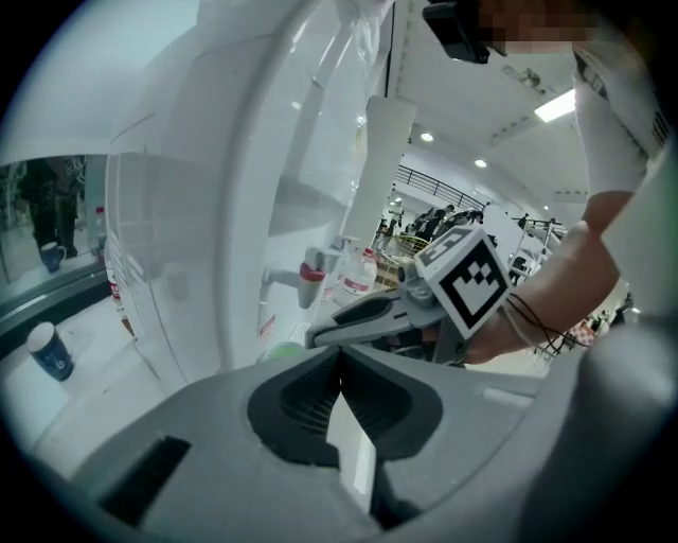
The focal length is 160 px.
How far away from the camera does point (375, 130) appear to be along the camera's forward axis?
43.55 inches

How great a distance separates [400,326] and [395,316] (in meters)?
0.014

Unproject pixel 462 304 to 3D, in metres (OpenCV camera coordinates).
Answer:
(0.097, 0.027, 0.109)

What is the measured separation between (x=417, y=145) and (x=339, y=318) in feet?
22.257

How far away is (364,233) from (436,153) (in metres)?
5.825

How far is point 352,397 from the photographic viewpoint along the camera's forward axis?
8.7 cm

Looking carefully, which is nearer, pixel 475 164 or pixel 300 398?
pixel 300 398

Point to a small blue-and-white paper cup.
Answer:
[49, 353]

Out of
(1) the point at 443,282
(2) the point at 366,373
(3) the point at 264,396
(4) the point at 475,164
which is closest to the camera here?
(3) the point at 264,396

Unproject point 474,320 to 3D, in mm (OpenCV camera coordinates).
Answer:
(111, 41, 108)

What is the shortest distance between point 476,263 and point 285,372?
0.150m

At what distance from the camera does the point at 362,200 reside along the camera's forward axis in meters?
1.309

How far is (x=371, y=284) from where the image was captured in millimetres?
1287

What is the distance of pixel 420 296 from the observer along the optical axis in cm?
12.9

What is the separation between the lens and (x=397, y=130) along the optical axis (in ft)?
3.513

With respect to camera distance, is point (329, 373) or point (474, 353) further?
point (474, 353)

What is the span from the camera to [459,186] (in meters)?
4.546

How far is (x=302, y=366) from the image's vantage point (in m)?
0.075
